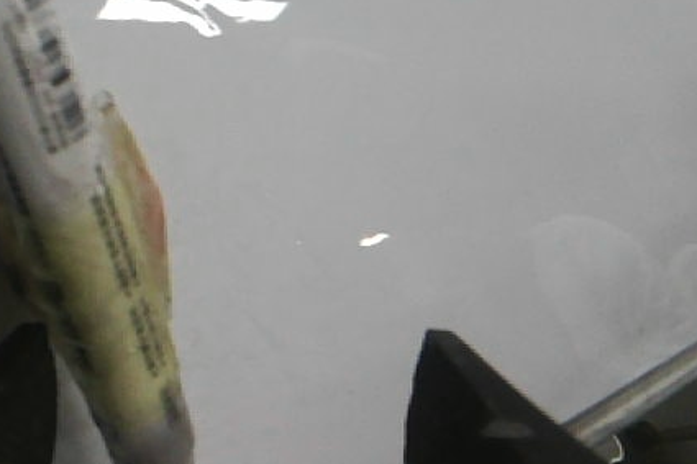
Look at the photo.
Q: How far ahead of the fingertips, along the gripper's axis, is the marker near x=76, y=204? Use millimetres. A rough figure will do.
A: 5
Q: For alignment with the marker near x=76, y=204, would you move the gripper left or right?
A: left
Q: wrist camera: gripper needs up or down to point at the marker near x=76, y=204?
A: up
